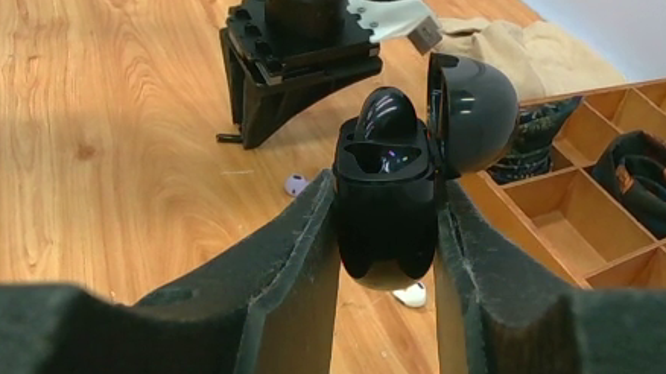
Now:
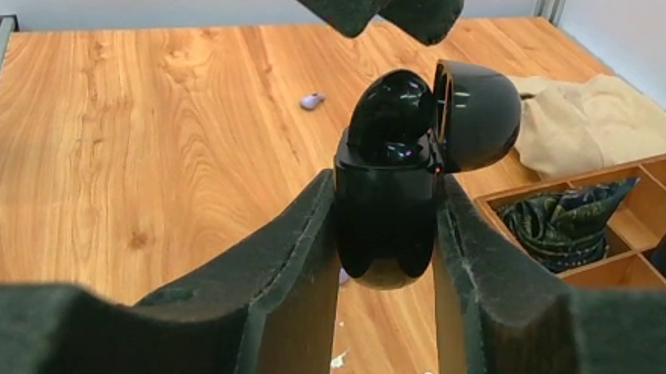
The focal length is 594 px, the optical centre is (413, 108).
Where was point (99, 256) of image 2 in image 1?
[44, 165]
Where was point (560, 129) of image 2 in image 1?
[505, 63]
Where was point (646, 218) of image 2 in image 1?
[583, 146]
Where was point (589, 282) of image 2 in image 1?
[536, 192]
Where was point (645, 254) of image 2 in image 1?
[586, 169]
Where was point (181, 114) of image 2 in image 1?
[123, 37]
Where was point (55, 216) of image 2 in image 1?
out of view
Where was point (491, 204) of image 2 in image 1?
hidden
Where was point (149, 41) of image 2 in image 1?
out of view
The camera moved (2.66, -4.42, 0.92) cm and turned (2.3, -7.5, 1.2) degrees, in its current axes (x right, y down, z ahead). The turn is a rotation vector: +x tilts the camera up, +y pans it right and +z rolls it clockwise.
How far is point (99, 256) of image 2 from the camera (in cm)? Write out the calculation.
Same point in image 1: (44, 165)
Lens distortion: small
With the camera's turn undone = (44, 165) rotated by (-2.3, 7.5, -1.2) degrees = (144, 191)
Shift in y = 191 - 256 = -65 px
Pixels from centre = 191 - 108 = 83 px
Depth = (focal length * move down - pixels from centre * move ahead) / shift = (594 * (-4.42) - 83 * 0.92) / (-65) = (-2625.48 - 76.36) / (-65) = -2701.84 / (-65) = 41.6 cm
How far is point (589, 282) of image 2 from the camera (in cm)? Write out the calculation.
Same point in image 1: (536, 192)
Lens distortion: small
With the camera's turn undone = (536, 192) rotated by (-2.3, 7.5, -1.2) degrees = (623, 217)
Shift in y = 217 - 282 = -65 px
Pixels from centre = 217 - 108 = 109 px
Depth = (focal length * move down - pixels from centre * move ahead) / shift = (594 * (-4.42) - 109 * 0.92) / (-65) = (-2625.48 - 100.28) / (-65) = -2725.76 / (-65) = 41.9 cm
